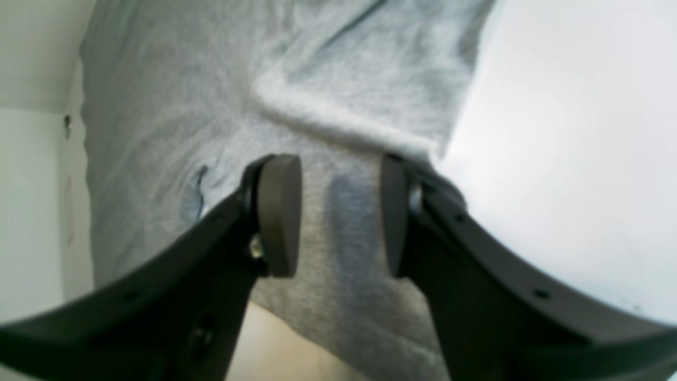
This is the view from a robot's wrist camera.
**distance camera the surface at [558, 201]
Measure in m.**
roughly 0.093 meters

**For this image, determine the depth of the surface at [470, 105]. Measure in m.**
roughly 0.107 meters

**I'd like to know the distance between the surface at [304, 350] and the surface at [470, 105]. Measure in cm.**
roughly 15.6 centimeters

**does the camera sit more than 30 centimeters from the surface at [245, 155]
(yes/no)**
no

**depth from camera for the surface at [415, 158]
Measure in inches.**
roughly 4.2 inches

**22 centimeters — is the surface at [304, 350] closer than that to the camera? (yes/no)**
yes

